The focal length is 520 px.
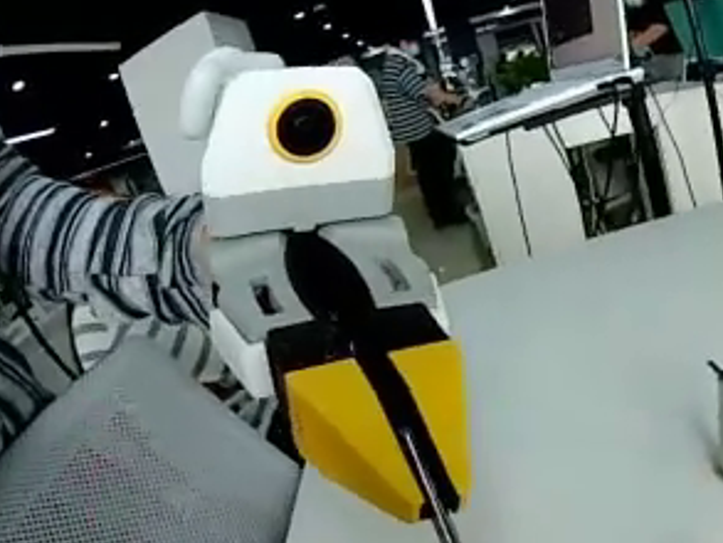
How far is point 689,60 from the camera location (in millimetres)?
1495

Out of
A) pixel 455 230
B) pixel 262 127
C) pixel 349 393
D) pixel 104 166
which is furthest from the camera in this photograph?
pixel 104 166

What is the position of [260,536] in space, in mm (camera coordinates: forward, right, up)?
(308, -73, -171)

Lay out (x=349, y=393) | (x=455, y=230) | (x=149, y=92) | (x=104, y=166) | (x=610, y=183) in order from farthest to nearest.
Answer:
(x=104, y=166)
(x=149, y=92)
(x=455, y=230)
(x=610, y=183)
(x=349, y=393)

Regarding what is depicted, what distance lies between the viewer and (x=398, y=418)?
128 millimetres

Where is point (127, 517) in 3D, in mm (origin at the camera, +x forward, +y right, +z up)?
(255, -142, -134)

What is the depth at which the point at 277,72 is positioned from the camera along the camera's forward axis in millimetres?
181

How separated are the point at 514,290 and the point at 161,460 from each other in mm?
376

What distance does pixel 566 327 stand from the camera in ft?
1.35

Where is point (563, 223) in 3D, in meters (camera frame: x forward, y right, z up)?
(1.986, 0.806, 0.209)

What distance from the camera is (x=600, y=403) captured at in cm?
30.5

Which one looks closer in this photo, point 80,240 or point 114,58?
point 80,240

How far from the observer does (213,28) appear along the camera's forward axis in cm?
390.9

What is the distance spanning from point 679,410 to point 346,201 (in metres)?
0.23

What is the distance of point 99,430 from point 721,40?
1.92 metres

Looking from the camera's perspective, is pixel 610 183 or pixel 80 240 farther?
pixel 610 183

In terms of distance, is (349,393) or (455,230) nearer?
(349,393)

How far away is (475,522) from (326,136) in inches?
8.36

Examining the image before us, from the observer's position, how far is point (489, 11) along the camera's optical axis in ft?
14.46

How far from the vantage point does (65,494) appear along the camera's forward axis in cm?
24.0

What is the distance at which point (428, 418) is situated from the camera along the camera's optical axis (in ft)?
0.41

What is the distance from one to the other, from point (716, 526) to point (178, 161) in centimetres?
447.5

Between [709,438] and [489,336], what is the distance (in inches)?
9.17
